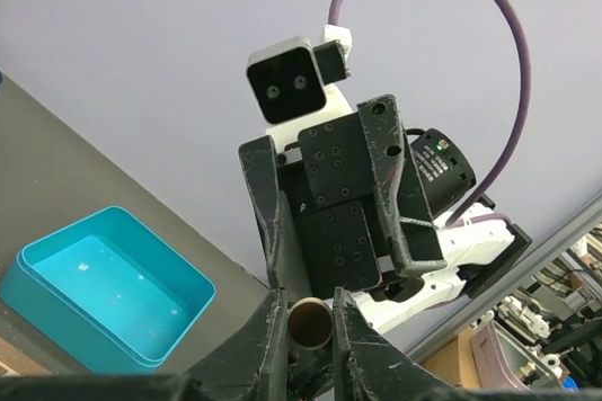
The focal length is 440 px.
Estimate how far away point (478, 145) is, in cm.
71.2
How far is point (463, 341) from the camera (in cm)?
85.6
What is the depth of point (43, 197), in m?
0.59
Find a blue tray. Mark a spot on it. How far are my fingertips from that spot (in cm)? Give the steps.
Where the fingertips would meet: pixel (310, 300), depth ≈ 14.9 cm
Blue tray: pixel (103, 287), depth ≈ 55.0 cm
Forward = object depth - fingertip depth = 55.0 - 14.9 = 40.1 cm
Right of the fingertips ≈ -25.8 cm
Down from the fingertips ≈ 3.6 cm
Straight-line distance = √(forward² + right² + down²) = √(40.1² + (-25.8)² + 3.6²) = 47.8 cm
